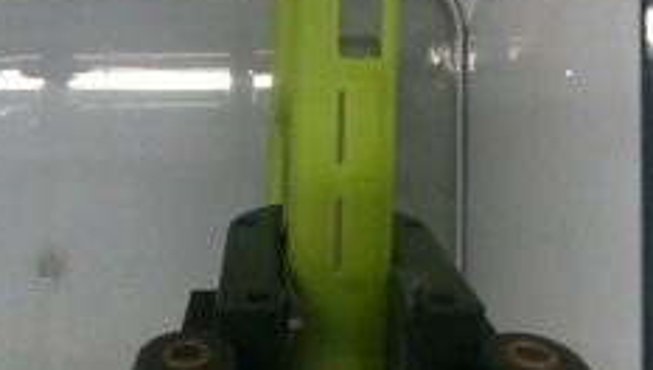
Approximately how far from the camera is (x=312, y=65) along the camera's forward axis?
81mm

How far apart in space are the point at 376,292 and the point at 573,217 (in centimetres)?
9.4

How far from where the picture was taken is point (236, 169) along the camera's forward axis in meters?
0.17

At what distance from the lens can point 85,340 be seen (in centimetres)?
16.4

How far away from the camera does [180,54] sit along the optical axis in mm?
170

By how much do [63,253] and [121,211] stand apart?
0.84 inches

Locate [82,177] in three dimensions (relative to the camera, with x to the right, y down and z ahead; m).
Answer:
(-0.070, -0.002, 0.168)

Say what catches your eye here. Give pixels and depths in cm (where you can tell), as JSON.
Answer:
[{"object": "clear bin", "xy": [91, 239]}, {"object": "lime-green flat case", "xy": [340, 102], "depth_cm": 8.1}]

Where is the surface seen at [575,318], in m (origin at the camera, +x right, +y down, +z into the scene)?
(0.063, 0.034, 0.159)

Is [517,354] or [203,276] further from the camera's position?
[203,276]

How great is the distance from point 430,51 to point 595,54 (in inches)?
1.62

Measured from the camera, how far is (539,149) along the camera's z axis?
0.536ft

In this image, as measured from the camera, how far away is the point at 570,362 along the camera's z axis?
0.07 meters

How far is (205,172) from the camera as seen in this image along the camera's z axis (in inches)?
6.56

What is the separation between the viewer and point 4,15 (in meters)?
0.17

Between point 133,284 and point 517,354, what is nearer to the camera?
point 517,354

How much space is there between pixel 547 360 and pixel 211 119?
0.12 m
